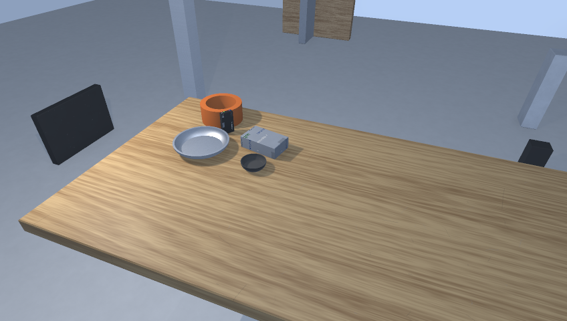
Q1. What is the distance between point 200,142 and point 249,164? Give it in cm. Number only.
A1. 14.3

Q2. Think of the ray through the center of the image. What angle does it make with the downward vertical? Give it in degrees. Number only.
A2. 54

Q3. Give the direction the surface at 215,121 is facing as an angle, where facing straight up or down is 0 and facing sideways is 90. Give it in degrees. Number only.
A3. 90

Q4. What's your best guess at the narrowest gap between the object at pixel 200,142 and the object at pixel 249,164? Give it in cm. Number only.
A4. 5.0

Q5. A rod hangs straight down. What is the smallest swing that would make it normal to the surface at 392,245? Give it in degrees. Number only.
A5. 0

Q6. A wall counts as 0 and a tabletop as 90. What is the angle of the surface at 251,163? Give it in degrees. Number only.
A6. 88

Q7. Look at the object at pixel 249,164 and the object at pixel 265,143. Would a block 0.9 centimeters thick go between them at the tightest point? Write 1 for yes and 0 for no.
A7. 1

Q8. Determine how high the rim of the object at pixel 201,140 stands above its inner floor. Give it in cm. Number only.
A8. 1.7

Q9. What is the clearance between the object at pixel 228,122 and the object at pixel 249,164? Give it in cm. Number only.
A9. 12.3

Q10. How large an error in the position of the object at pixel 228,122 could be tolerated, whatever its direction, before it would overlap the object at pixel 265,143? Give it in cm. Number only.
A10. 5.5

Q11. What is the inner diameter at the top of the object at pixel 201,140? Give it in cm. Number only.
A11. 11.6

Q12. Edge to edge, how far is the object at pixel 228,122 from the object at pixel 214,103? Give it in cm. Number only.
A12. 1.1

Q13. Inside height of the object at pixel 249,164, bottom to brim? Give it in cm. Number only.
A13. 1.3

